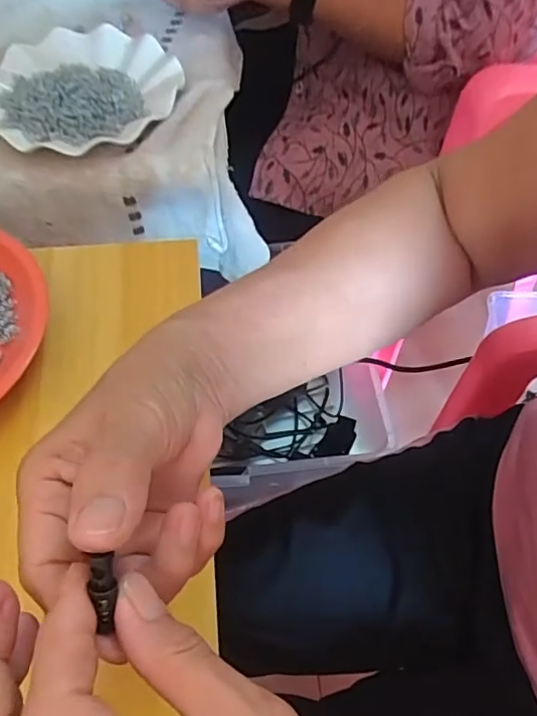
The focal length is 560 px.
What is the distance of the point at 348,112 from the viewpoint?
70.5cm

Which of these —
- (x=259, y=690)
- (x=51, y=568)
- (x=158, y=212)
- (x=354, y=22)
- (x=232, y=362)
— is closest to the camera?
(x=259, y=690)

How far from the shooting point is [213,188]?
0.549 metres

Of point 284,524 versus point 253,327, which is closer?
point 253,327

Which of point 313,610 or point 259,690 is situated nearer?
point 259,690

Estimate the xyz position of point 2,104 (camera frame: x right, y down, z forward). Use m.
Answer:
(-0.243, -0.219, 0.576)

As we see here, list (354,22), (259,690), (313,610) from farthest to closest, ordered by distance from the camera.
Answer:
(354,22)
(313,610)
(259,690)

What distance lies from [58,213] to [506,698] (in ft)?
1.803

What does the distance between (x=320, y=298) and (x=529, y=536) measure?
20.5 cm

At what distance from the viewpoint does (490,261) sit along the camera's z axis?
349 millimetres

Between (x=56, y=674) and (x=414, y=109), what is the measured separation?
680mm

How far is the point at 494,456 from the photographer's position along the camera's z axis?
0.432 meters

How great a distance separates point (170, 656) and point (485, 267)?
29.2 cm

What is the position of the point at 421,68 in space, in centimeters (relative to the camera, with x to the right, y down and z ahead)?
(15.1, -27.0, 62.9)

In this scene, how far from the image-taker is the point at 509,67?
62.9cm

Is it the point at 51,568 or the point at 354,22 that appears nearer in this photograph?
the point at 51,568

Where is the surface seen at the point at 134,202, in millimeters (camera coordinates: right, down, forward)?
(-123, -133, 560)

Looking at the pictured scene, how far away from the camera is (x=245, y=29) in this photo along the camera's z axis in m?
0.812

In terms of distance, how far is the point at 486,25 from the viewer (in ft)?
1.960

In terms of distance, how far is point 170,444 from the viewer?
0.209 metres

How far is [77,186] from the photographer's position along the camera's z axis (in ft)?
1.800

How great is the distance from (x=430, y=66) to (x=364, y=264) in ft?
1.292

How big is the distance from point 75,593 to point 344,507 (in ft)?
0.980
